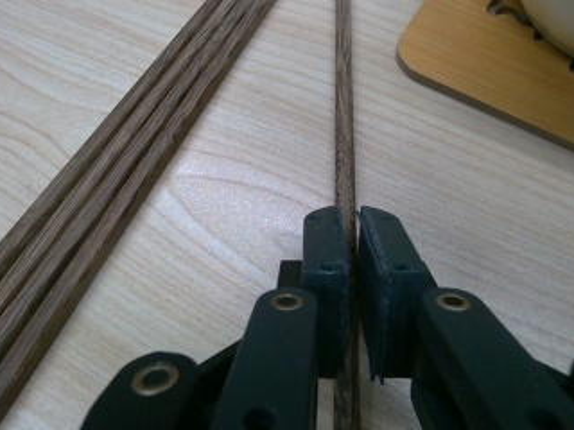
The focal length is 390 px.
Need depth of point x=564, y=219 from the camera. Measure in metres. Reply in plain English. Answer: The depth of point x=564, y=219 is 0.112 m.
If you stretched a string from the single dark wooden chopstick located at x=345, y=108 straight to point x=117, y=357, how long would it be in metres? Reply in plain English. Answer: The straight-line distance between the single dark wooden chopstick located at x=345, y=108 and point x=117, y=357 is 0.102 m.
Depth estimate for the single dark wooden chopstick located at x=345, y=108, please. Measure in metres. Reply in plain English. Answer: The depth of the single dark wooden chopstick located at x=345, y=108 is 0.131 m.
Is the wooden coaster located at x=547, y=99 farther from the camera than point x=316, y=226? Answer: Yes.
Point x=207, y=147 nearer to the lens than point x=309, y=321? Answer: No.
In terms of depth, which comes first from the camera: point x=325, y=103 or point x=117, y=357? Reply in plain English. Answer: The nearer to the camera, of point x=325, y=103 and point x=117, y=357, is point x=117, y=357.
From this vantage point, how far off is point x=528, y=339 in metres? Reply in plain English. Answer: From where the picture was taken, point x=528, y=339 is about 0.101 m away.
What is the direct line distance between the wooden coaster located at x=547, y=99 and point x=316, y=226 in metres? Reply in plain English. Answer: Measured point to point, the wooden coaster located at x=547, y=99 and point x=316, y=226 are 0.096 m apart.
